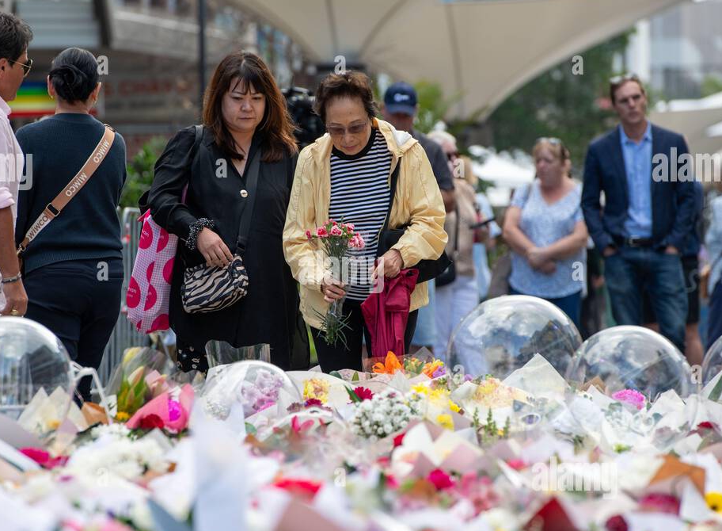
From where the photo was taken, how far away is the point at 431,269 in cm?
564

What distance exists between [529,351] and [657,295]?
11.5 feet

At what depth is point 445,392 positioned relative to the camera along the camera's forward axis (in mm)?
4431

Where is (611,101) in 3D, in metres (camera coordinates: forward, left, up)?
(8.52, -1.60, 1.05)

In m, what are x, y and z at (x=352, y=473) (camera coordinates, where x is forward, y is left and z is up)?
(3.17, 0.02, -0.50)

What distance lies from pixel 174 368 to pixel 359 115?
64.3 inches

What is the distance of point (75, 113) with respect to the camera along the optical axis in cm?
548

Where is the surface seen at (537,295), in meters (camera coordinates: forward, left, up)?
(8.81, -1.17, -0.20)

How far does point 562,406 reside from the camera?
13.1 feet

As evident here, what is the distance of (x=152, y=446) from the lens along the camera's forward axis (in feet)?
10.7

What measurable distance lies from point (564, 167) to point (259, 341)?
13.1 ft

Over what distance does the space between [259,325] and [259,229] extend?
1.36 ft

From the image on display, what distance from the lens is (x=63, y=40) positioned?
76.4 ft

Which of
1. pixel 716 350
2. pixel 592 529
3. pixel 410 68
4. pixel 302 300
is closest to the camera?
pixel 592 529

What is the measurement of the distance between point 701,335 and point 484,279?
2267 millimetres

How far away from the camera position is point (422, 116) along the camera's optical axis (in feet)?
46.7

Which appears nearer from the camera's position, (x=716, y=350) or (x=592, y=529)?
(x=592, y=529)

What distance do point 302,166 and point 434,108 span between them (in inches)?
425

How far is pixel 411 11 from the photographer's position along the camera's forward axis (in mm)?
18466

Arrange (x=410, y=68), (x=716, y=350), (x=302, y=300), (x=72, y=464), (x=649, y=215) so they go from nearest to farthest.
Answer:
(x=72, y=464) < (x=716, y=350) < (x=302, y=300) < (x=649, y=215) < (x=410, y=68)

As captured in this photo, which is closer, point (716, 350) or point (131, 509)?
point (131, 509)

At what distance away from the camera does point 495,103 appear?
2791 centimetres

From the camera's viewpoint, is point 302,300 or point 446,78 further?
point 446,78
